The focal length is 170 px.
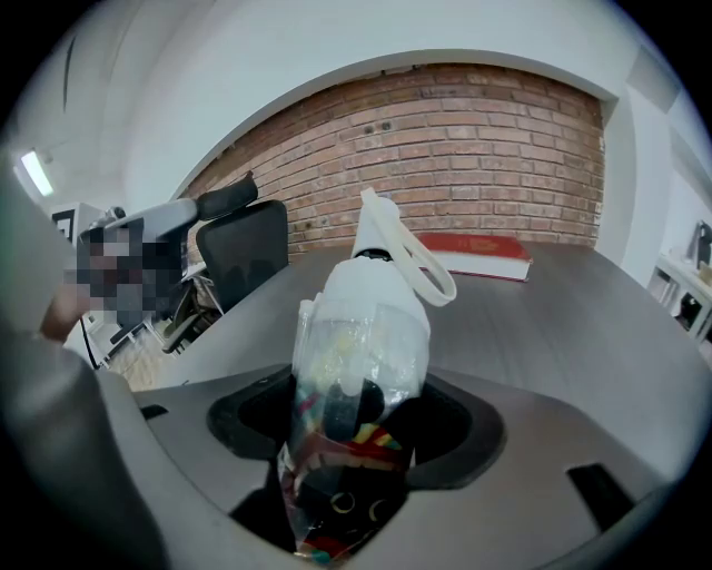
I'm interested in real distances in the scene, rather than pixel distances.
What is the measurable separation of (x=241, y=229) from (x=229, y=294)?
1.166ft

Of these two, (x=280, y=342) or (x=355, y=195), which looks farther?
(x=355, y=195)

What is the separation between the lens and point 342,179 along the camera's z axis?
0.693 m

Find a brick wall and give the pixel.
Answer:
[490,156]

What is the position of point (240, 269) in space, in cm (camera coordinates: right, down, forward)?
(-57.9, -7.5, 76.4)

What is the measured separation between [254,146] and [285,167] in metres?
0.268

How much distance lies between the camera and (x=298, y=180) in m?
0.754

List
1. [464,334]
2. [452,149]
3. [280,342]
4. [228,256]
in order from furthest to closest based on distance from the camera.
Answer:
[228,256] > [452,149] > [280,342] > [464,334]

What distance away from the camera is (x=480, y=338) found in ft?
0.676

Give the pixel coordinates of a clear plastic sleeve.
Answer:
(356, 345)

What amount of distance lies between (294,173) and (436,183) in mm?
673

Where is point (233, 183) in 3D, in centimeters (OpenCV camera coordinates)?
(-79.7, -66.7, 86.7)

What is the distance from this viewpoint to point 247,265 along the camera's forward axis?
76.0 cm

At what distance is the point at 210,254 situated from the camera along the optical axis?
28.92 inches

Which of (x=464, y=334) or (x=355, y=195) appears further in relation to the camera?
(x=355, y=195)

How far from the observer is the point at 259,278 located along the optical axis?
78.1 cm

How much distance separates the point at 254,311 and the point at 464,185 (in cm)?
85.3

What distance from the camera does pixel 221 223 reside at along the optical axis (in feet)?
2.274

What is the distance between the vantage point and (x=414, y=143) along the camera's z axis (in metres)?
0.529
